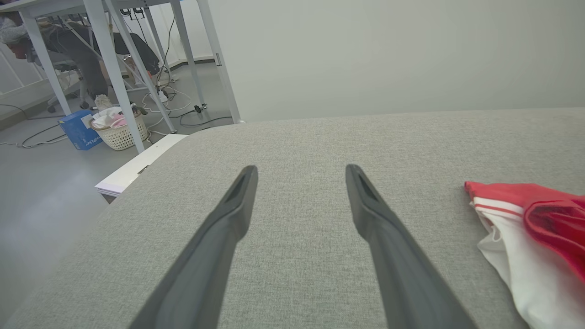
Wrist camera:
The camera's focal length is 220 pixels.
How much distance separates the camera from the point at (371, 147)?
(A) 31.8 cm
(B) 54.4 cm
(A) 31.8 cm
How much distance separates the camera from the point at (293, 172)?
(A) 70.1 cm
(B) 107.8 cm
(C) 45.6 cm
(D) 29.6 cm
(D) 29.6 cm
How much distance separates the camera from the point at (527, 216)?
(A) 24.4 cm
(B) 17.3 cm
(B) 17.3 cm
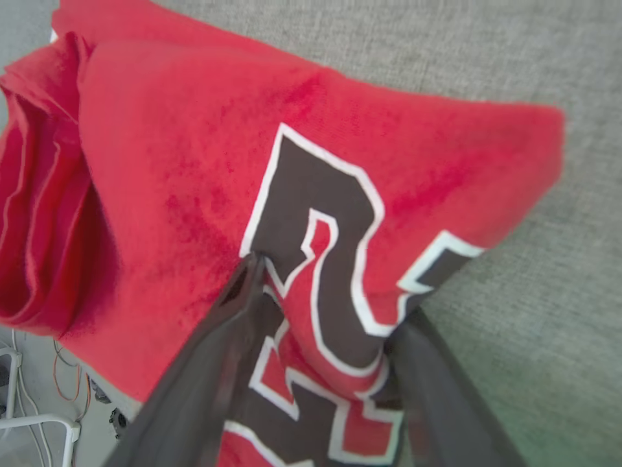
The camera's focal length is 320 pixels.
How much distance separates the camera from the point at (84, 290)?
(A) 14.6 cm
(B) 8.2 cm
(A) 14.6 cm
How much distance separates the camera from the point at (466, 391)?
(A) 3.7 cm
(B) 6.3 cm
(B) 6.3 cm
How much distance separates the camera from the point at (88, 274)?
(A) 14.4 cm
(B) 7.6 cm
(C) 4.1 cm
(A) 14.4 cm
